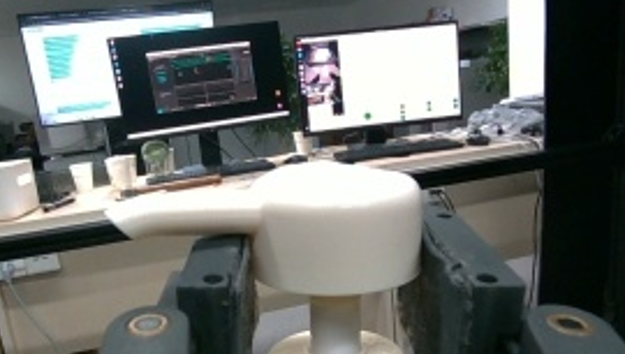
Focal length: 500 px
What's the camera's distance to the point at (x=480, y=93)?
Approx. 501.2 cm
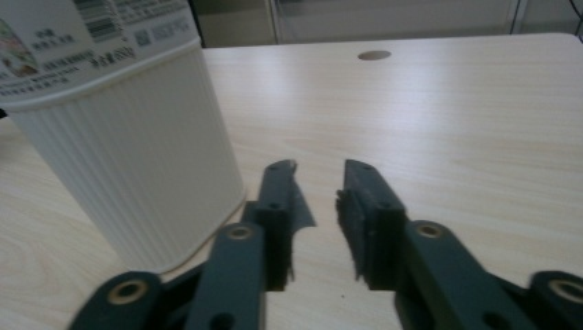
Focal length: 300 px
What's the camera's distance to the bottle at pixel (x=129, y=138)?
Approx. 14.6 cm
